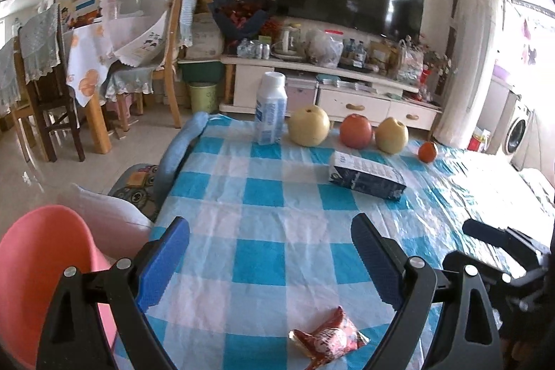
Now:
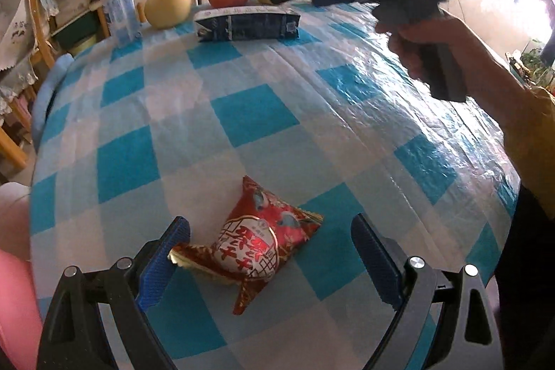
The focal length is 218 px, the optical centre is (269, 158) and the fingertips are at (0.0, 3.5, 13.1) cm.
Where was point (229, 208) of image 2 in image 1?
[324, 320]
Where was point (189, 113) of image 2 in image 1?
[314, 247]
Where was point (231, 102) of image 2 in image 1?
[343, 249]
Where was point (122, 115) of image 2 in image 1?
[263, 222]
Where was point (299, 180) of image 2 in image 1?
[365, 315]
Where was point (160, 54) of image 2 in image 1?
[297, 177]
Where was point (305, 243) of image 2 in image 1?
[354, 350]
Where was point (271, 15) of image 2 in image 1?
[387, 181]
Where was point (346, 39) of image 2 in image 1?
[431, 208]
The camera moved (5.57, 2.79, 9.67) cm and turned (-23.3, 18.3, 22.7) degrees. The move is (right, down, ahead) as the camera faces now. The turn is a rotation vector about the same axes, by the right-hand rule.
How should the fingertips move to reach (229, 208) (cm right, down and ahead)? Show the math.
Match in image 1: (324, 320)
Lens distortion: too large to triangulate
Depth ≈ 12.6 cm
Right of the camera = (x − centre x) × depth ÷ focal length = (229 − 269) × 12.6 ÷ 218 = -2.3 cm
Down from the camera = (y − centre y) × depth ÷ focal length = (208 − 158) × 12.6 ÷ 218 = 2.9 cm
From the fingertips = (right, down, depth) − fingertips = (-2.3, 2.9, 12.6) − (0.0, 3.5, 13.1) = (-2.3, -0.6, -0.5) cm
Between the fingers? maybe
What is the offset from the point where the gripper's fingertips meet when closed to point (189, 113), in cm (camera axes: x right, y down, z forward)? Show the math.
Match in image 1: (314, 247)
Lens distortion: too large to triangulate
Depth ≈ 16.8 cm
Right of the camera ≈ -6.7 cm
Down from the camera ≈ -3.7 cm
From the fingertips = (right, down, depth) − fingertips = (-6.7, -3.7, 16.8) − (0.0, 3.5, 13.1) = (-6.7, -7.2, 3.7) cm
Between the fingers? no
